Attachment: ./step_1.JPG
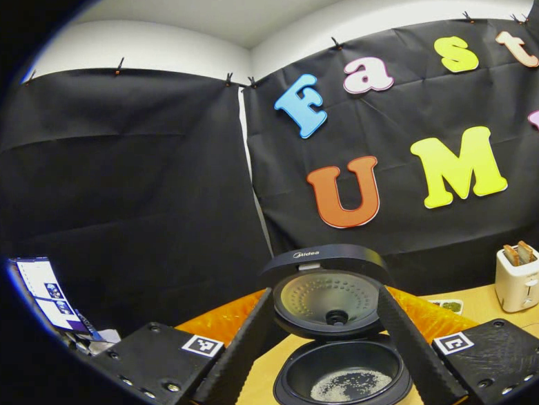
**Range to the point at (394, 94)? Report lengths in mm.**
707 mm from the camera.

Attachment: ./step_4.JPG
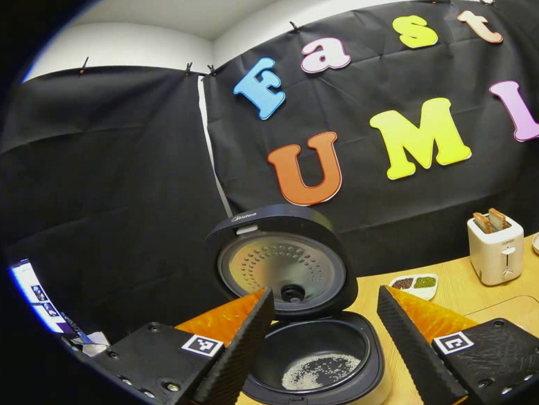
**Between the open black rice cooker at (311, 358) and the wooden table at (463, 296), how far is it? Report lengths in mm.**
Close to 383 mm.

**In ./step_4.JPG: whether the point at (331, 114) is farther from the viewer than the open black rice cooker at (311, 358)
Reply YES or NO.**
YES

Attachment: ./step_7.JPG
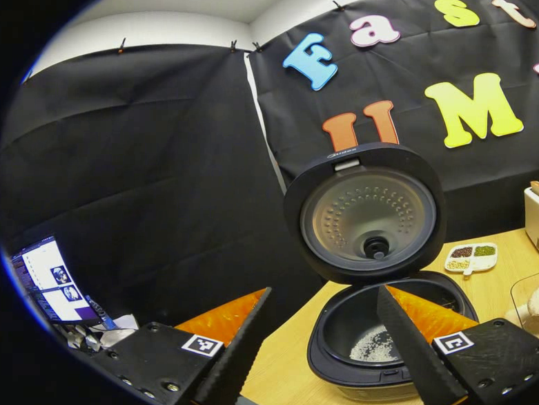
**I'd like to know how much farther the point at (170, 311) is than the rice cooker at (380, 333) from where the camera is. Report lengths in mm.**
Roughly 488 mm.

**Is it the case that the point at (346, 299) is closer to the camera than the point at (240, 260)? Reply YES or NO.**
YES

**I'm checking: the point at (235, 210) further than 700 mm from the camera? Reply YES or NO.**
YES

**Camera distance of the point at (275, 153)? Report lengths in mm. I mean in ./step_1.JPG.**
The camera is 1067 mm from the point at (275, 153).

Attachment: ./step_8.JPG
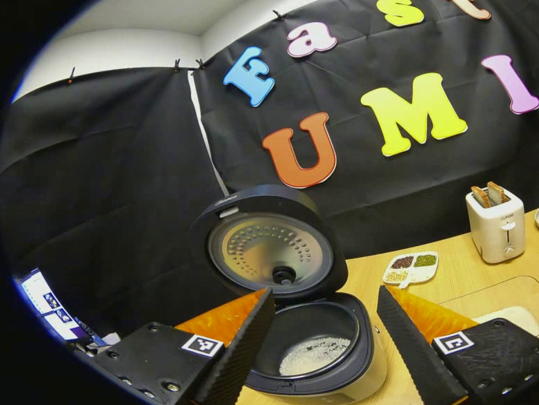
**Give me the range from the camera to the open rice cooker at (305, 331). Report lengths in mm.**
Approximately 350 mm.

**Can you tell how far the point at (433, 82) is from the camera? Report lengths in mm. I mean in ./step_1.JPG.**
Roughly 593 mm from the viewpoint.

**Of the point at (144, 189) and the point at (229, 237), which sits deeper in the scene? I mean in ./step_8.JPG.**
I'd go with the point at (144, 189).

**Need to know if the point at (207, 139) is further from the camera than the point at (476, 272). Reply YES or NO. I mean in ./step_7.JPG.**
YES

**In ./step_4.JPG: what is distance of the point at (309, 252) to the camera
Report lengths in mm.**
282 mm.

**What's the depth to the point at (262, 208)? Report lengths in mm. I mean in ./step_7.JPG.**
Approximately 1034 mm.

